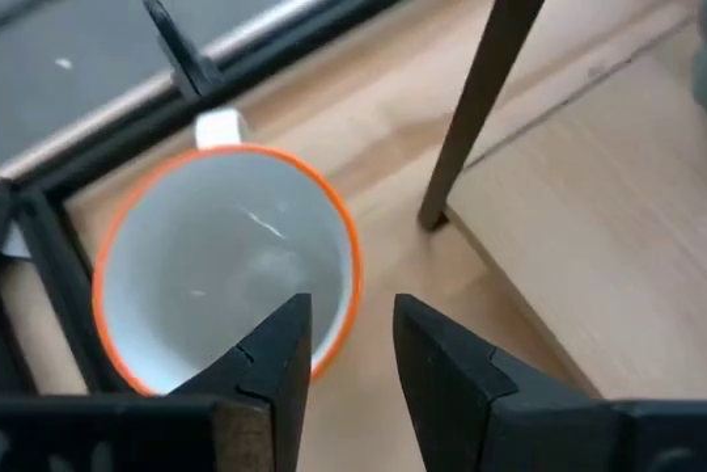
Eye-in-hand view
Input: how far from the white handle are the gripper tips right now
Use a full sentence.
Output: Measured from the fingertips, the white handle is 9.4 centimeters away.
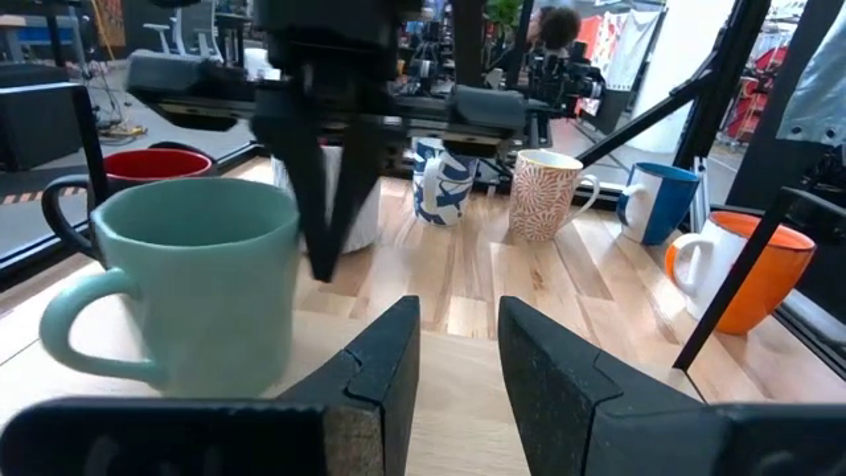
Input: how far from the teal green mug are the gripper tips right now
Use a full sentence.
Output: Measured from the fingertips, the teal green mug is 15.9 centimeters away.
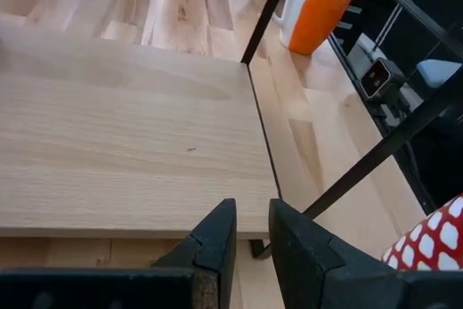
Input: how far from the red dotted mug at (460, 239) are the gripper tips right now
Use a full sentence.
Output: Measured from the fingertips, the red dotted mug at (460, 239) is 13.3 centimeters away.
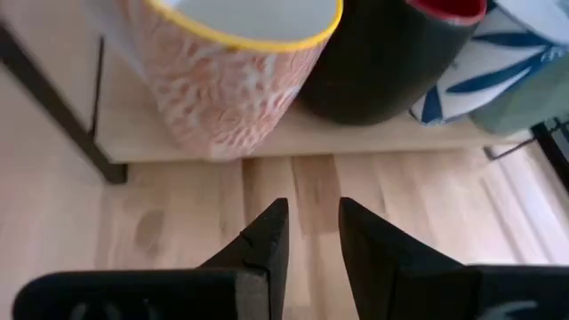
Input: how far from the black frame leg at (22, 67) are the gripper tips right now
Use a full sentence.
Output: Measured from the fingertips, the black frame leg at (22, 67) is 11.5 centimeters away.
